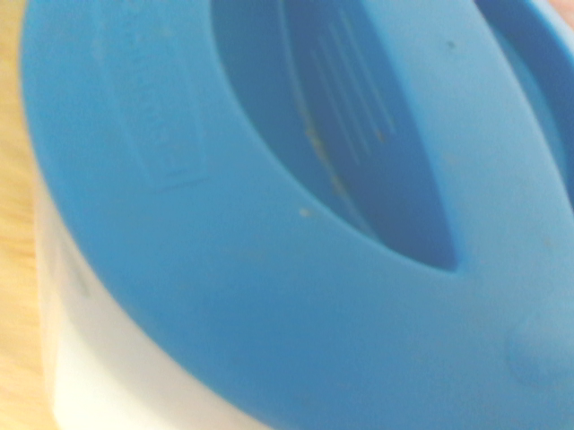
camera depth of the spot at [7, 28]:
41.5 cm
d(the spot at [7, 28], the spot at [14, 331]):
22.6 cm
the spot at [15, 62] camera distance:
41.3 cm
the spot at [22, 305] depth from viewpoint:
37.7 cm
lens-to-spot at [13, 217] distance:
38.9 cm
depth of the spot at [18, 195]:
39.3 cm
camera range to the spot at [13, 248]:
38.4 cm
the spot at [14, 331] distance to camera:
37.2 cm
